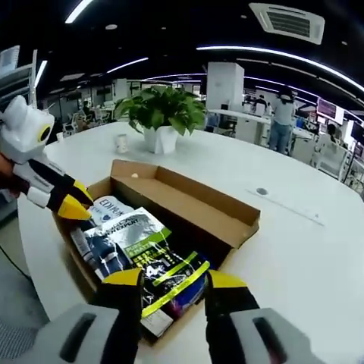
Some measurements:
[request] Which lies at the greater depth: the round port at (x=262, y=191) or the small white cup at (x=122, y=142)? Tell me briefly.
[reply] The small white cup is further away.
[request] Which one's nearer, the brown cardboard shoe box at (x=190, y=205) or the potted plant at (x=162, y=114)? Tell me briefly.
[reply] The brown cardboard shoe box, it seems.
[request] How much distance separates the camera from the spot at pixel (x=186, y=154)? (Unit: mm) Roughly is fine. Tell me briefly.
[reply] The camera is 697 millimeters from the spot at pixel (x=186, y=154).
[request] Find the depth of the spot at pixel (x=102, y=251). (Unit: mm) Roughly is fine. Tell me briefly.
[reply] About 183 millimeters from the camera.
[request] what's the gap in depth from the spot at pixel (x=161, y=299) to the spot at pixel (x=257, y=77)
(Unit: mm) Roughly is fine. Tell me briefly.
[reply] by 4539 millimeters
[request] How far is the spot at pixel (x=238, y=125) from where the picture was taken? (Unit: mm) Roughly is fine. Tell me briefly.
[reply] Maybe 2905 millimeters.
